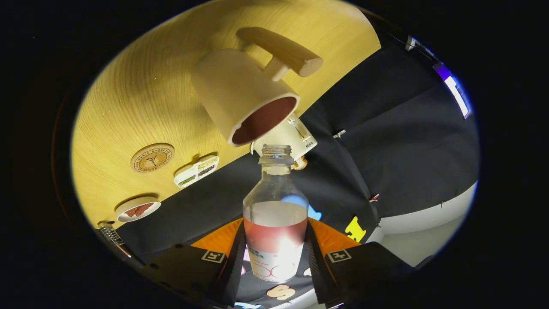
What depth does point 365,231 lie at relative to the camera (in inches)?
39.28

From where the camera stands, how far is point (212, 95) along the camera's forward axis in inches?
3.61

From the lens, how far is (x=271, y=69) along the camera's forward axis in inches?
3.46

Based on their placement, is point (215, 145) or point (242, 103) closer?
point (242, 103)

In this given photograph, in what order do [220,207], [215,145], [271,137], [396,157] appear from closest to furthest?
[215,145]
[271,137]
[220,207]
[396,157]

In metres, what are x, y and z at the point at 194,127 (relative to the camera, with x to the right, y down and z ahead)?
(-0.125, -0.056, 0.177)

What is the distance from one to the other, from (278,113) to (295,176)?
0.746 m

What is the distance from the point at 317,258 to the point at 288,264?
5.5cm

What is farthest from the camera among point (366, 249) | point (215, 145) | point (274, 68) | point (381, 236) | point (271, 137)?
point (381, 236)

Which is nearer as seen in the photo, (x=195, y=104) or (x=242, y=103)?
(x=242, y=103)

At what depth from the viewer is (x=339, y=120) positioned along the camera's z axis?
99.8 cm

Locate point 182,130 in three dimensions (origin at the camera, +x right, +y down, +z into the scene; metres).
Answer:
(-0.136, -0.048, 0.161)

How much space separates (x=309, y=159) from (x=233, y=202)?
1.930 ft

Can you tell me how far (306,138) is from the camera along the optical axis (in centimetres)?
46.0

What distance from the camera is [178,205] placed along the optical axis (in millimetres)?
503

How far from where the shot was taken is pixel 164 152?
0.153 meters

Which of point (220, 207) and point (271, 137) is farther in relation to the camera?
point (220, 207)

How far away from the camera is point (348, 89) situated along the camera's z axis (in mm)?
791

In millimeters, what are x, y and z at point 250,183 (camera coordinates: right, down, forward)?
(-146, 141, 709)

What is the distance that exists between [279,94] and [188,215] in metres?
0.689

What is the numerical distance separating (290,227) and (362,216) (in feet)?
4.326

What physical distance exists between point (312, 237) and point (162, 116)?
0.672 feet

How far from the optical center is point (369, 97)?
28.81 inches
